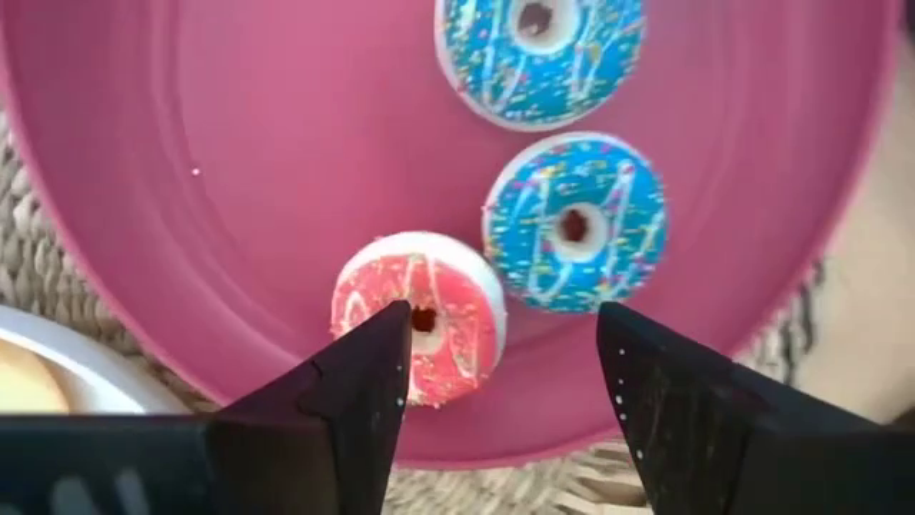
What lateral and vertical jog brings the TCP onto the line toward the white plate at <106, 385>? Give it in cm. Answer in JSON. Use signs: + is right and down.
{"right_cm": -10.2, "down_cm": 1.8}
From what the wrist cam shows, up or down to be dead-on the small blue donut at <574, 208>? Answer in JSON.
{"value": "up"}
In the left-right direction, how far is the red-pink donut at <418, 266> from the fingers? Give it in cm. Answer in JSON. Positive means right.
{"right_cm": -2.0}
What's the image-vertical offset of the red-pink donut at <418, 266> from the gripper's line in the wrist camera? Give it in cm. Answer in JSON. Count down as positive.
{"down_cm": -1.3}
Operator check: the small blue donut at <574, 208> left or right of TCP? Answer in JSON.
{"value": "right"}
